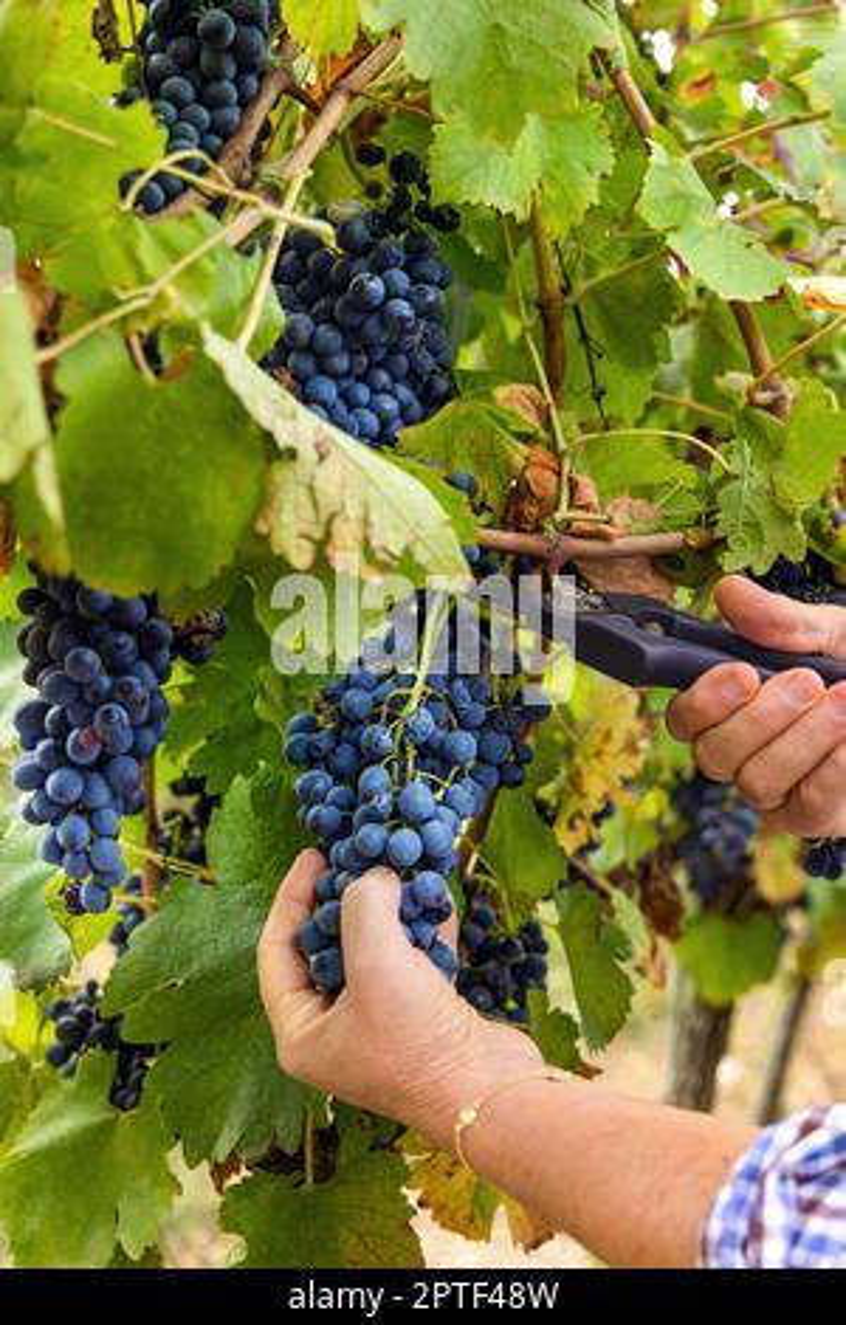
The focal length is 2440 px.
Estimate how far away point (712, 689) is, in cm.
102.3
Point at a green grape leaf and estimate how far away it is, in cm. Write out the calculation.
Location: (218, 985)
Endpoints: (204, 1157), (238, 779)
Span in pixels = sqrt((238 - 204)^2 + (1157 - 779)^2) = 380 px
True span: about 17.0 cm
Depth = focal length * true span / span in pixels = 2440 * 17.0 / 380 = 109.2 cm
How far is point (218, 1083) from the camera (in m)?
1.090
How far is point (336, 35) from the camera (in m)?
0.993
